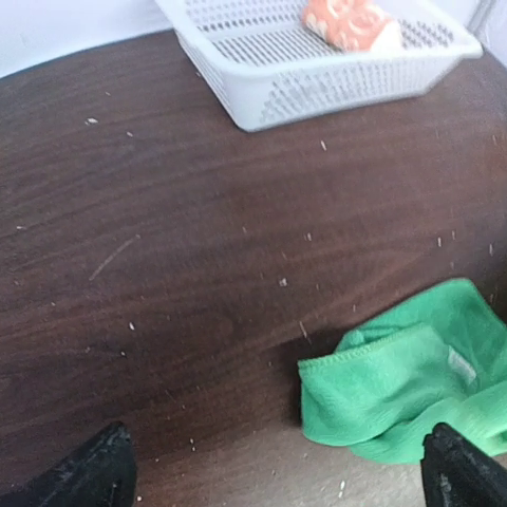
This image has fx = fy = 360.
Across the image, toward the white basket at pixel <269, 71>, which way does the narrow green towel strip at pixel <436, 359> need to go? Left or right? left
Considering only the image's vertical axis, to reach the white basket at pixel <269, 71>, which way does the narrow green towel strip at pixel <436, 359> need to move? up
Is the gripper's fingertip position short of the white basket at pixel <269, 71> after moving 4 inches forward? Return a boolean. True
